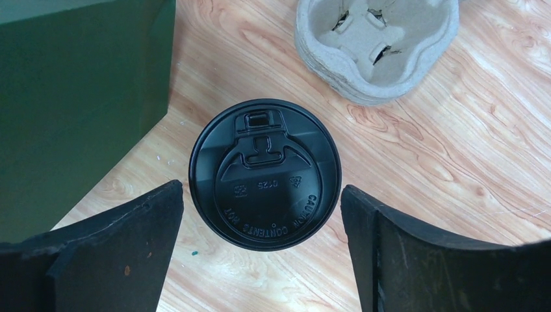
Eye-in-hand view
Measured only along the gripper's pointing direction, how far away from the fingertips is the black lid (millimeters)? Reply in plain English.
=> 12 millimeters forward.
